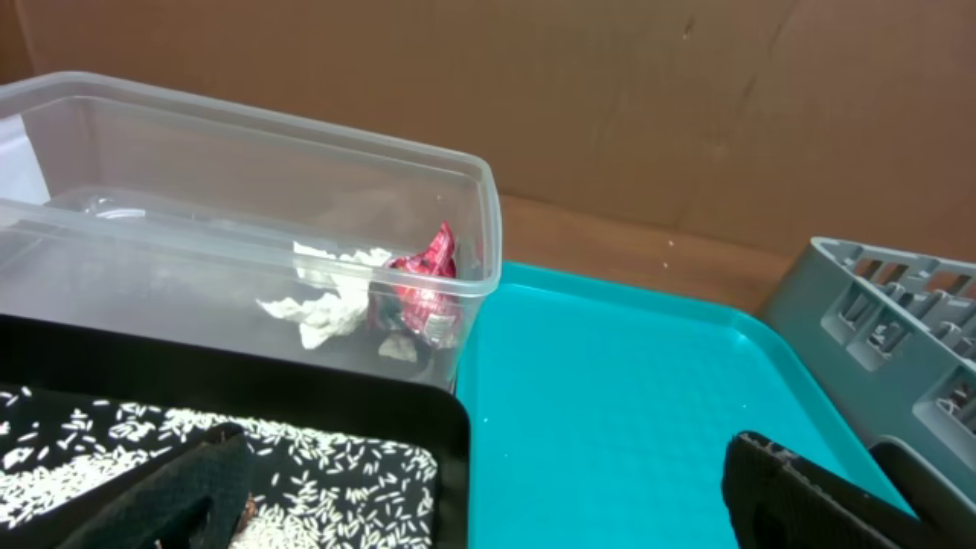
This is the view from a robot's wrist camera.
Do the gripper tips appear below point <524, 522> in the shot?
no

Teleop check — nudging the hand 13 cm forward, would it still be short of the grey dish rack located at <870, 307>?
yes

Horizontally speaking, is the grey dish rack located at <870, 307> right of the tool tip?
yes

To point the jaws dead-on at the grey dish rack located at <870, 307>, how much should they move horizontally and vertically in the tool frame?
31.4 cm right, 12.9 cm down

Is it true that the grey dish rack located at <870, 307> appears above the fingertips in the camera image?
yes

